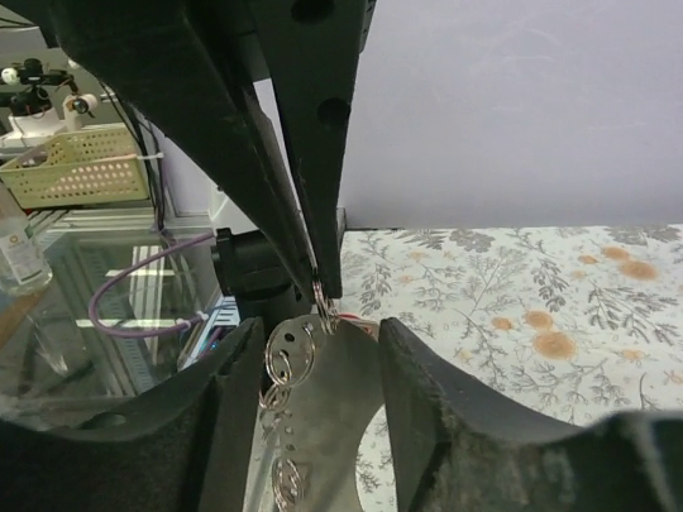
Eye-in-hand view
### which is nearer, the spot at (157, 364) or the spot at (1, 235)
the spot at (157, 364)

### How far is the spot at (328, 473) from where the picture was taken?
around 7.7 inches

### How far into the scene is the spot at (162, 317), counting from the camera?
around 23.2 inches

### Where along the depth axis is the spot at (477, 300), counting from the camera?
around 22.3 inches

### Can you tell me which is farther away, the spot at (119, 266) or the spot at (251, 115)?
the spot at (119, 266)

